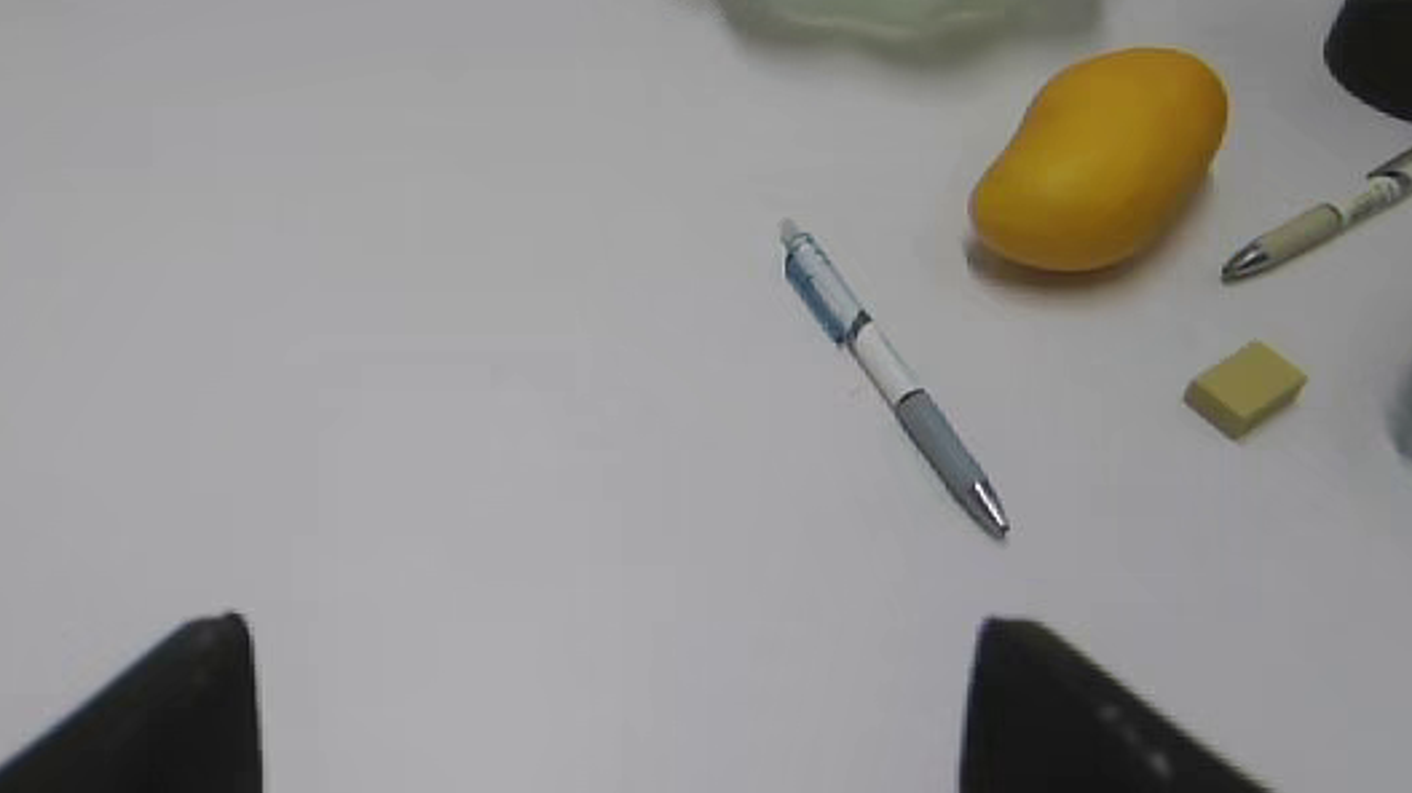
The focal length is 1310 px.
Disregarding distance from the camera, which is smaller: the yellow eraser or the mango?
The yellow eraser

Against the mango, is the pen holder at (1383,33) positioned right or left in this shot?
Right

Regarding the picture, is the yellow eraser down or up from the pen holder at (1383,33)?
Down

To land on the yellow eraser, should the mango move up or down on screen?
Down

